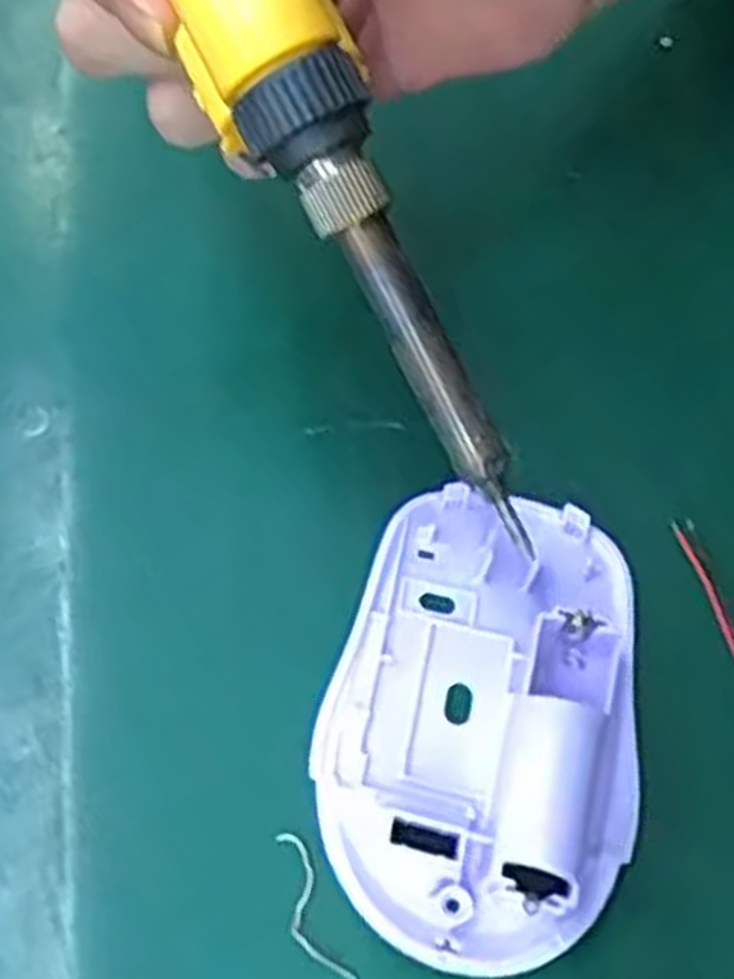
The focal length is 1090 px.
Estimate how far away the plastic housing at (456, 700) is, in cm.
22.2
